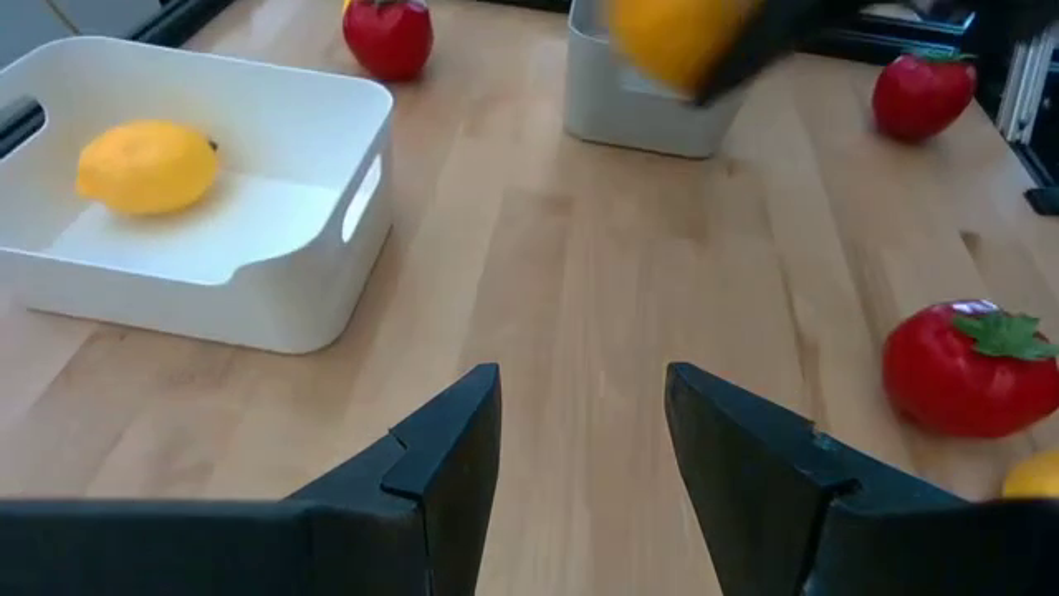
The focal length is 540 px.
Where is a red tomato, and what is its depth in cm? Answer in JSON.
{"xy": [968, 356], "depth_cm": 24.2}
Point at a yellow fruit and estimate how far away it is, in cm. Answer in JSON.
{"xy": [149, 166], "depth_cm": 29.3}
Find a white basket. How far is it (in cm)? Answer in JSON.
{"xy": [237, 272], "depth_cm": 21.7}
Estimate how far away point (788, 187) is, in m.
0.40
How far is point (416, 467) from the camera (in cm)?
6.5
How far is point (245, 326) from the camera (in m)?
0.26
